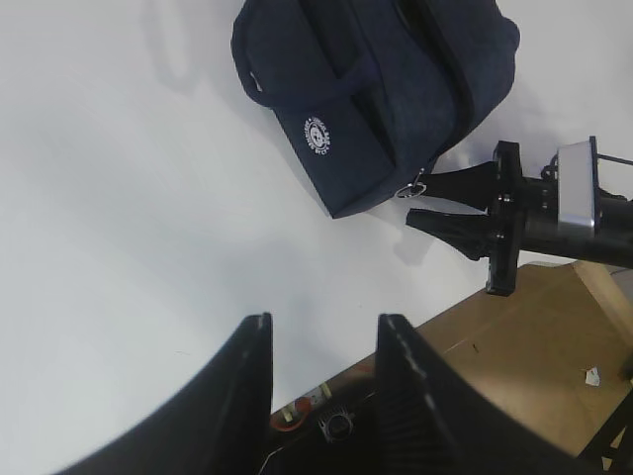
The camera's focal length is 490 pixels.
**Question:** Checking: how far is the brown floor at (534,346) from my camera right now? Round it.
**Answer:** 53 inches.

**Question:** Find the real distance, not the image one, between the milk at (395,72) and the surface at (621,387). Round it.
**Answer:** No milk visible.

